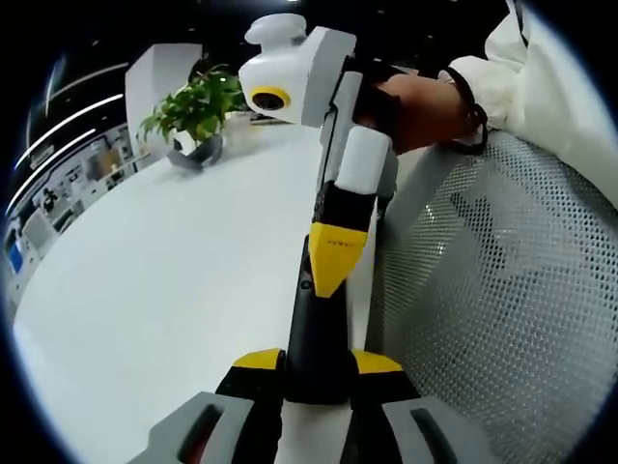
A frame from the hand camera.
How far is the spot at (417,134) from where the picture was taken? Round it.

~5 inches

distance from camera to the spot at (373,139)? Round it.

~3 inches

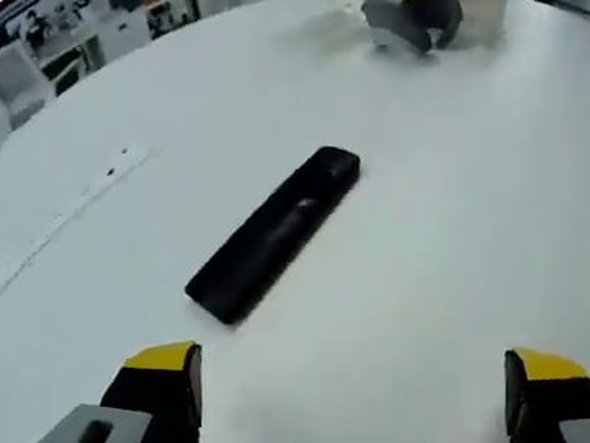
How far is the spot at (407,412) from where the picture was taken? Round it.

~5 inches

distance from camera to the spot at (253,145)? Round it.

~12 inches

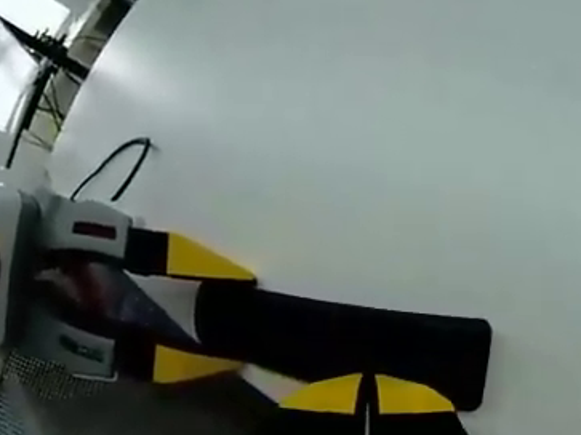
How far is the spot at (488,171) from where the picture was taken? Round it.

~5 inches

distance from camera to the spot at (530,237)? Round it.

~4 inches

